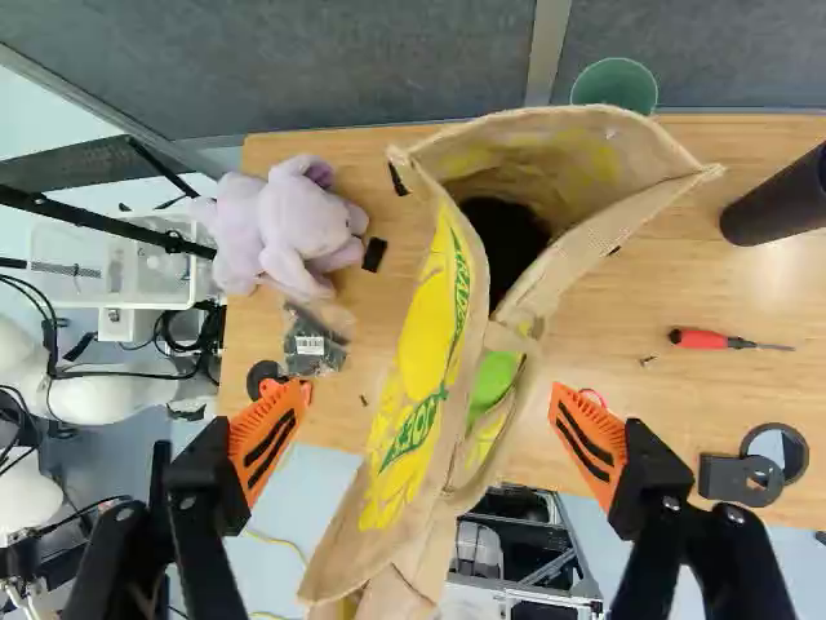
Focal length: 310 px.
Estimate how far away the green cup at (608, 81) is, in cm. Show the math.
Actual size ≈ 9.6 cm
Endpoints: (577, 77), (658, 89)
Size in pixels = √((658 − 577)² + (89 − 77)²) = 82 px
Depth = focal length × actual size ÷ size in pixels = 310 × 9.6 ÷ 82 = 36.3 cm
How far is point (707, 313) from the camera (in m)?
0.454
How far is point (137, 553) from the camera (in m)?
0.095
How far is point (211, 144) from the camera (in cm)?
74.1
